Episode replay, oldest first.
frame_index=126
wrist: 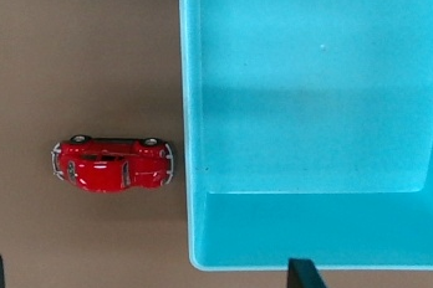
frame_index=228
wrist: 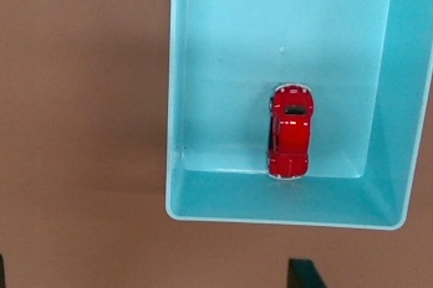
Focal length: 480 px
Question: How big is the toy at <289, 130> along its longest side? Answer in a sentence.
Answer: It measures roughly 10.7 centimeters.

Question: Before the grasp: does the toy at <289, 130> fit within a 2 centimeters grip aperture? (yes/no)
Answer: No

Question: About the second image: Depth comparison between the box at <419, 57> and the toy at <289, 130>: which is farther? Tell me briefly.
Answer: Looks like the toy.

